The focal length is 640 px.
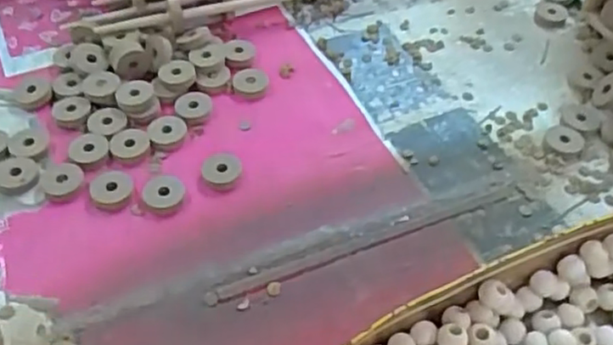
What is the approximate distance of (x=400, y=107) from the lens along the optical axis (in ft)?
2.056

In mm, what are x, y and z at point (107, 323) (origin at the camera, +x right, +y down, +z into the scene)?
(-145, 110, 471)

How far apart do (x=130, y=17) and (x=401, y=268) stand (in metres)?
0.408

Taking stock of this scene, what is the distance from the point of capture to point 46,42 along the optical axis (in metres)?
0.702

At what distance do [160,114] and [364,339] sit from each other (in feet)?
1.019

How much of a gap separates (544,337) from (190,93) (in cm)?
38.2

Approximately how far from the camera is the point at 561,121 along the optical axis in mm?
605

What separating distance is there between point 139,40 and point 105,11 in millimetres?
80

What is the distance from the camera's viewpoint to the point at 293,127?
0.594 m

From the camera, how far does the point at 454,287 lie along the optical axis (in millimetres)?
429

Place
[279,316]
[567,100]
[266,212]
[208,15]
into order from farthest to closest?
[208,15], [567,100], [266,212], [279,316]

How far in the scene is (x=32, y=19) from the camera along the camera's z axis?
731mm

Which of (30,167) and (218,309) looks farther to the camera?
(30,167)

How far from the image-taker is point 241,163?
0.574m

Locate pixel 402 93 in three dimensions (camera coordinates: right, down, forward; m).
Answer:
(0.095, -0.079, 0.638)

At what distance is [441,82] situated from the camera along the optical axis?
648 mm

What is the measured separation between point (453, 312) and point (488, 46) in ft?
1.163

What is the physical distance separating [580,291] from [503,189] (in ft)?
0.395

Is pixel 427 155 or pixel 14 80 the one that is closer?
pixel 427 155

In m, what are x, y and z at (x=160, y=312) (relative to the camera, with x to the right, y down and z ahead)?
(-0.109, 0.104, 0.480)

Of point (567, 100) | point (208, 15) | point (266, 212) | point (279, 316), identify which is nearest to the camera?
point (279, 316)

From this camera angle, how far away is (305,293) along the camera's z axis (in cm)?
49.1

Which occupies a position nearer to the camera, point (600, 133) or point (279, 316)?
point (279, 316)
